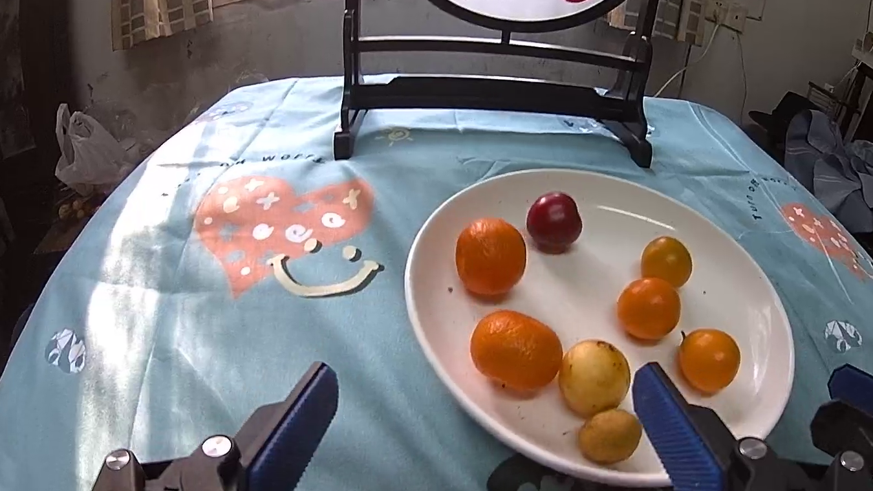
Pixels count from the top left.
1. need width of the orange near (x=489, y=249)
4.2 centimetres
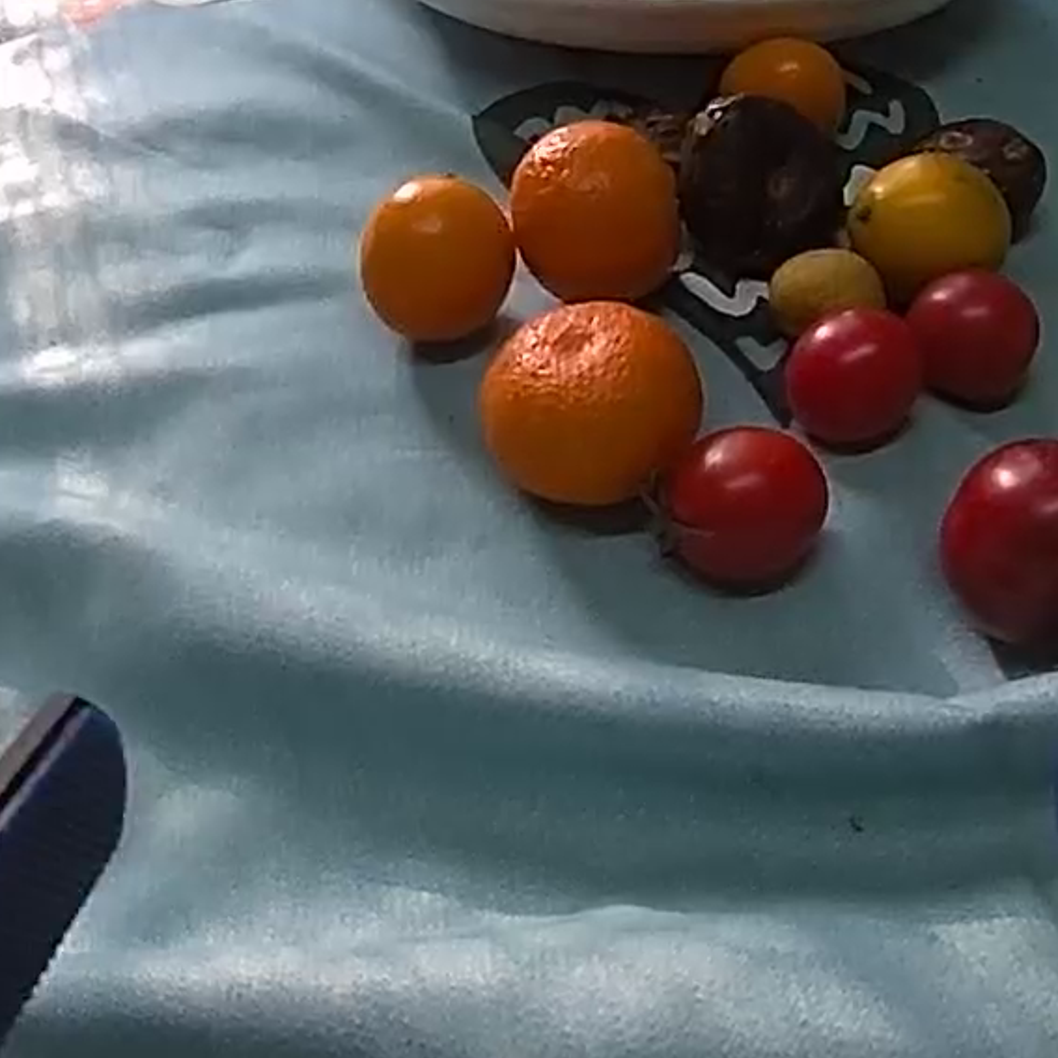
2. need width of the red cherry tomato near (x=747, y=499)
3.3 centimetres
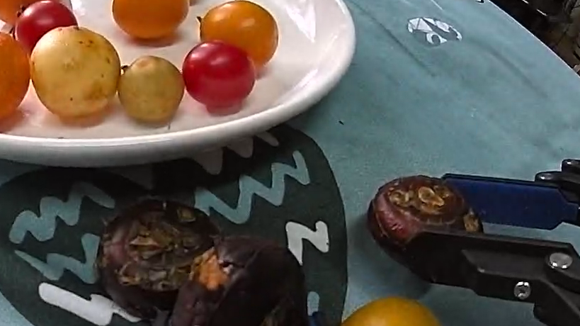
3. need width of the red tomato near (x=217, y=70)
3.0 centimetres
